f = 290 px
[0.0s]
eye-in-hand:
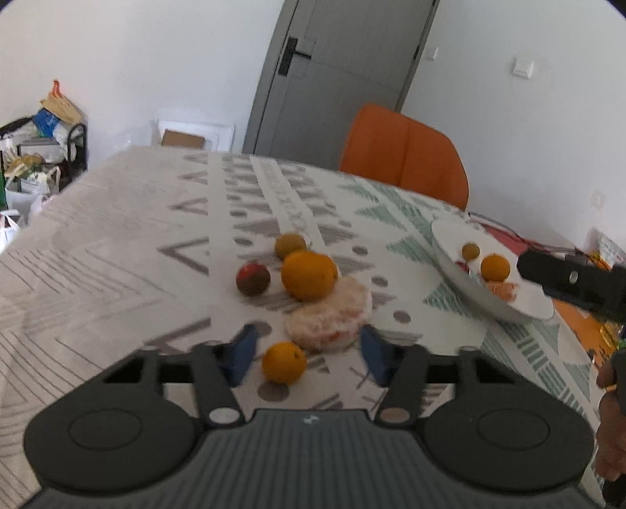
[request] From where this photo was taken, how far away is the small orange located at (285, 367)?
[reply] 15.0cm
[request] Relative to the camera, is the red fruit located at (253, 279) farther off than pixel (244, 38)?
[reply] no
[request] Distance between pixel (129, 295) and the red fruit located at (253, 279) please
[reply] 9.0cm
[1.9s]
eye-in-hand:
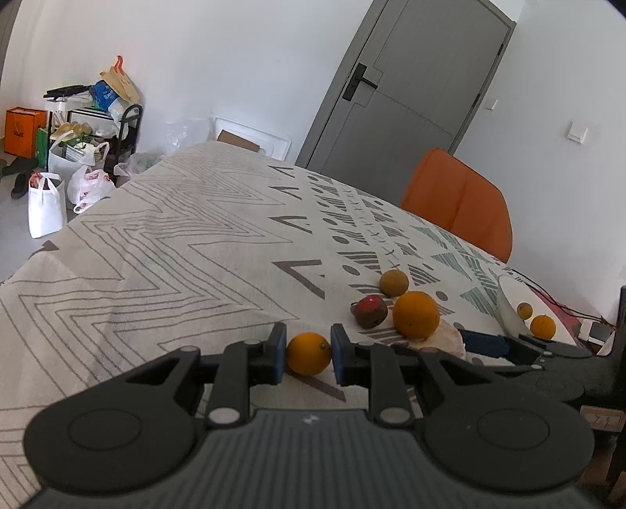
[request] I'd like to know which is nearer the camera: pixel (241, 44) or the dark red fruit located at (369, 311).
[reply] the dark red fruit located at (369, 311)
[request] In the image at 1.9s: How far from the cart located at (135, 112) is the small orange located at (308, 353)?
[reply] 172.9cm
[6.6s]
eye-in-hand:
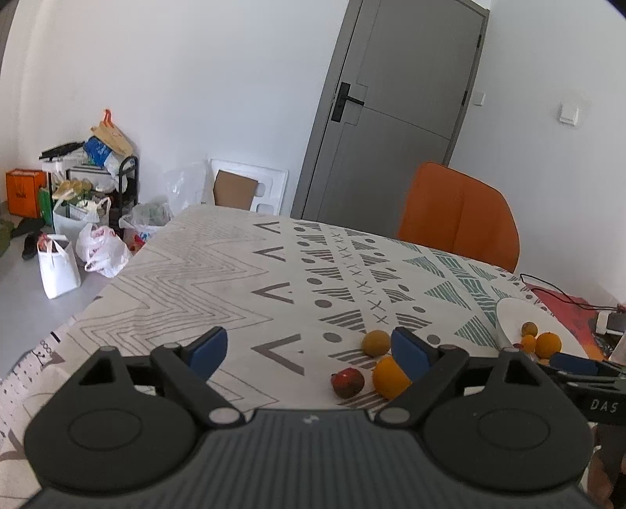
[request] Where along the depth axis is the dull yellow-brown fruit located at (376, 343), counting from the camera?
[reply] 25.4cm
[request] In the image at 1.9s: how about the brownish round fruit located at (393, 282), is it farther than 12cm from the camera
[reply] yes
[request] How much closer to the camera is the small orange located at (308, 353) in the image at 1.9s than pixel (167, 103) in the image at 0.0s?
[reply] 115.4cm
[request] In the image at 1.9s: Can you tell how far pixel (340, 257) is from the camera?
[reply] 27.4cm
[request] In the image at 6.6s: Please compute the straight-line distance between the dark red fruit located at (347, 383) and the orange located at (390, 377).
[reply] 3.4cm
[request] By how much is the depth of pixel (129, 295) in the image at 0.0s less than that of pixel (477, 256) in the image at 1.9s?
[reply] 34.8cm
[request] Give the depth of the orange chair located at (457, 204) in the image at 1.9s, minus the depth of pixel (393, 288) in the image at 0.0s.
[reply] 55.3cm
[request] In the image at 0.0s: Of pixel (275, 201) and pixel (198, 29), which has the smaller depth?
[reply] pixel (275, 201)
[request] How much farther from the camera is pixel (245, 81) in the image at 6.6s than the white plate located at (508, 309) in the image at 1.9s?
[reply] 104.4cm
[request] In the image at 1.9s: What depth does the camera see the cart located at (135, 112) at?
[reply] 125.0cm
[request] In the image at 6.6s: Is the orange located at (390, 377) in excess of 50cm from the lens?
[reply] no
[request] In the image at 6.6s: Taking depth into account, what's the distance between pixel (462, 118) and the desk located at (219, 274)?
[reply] 181.7cm
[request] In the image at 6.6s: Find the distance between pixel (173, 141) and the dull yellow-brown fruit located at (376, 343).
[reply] 164.8cm
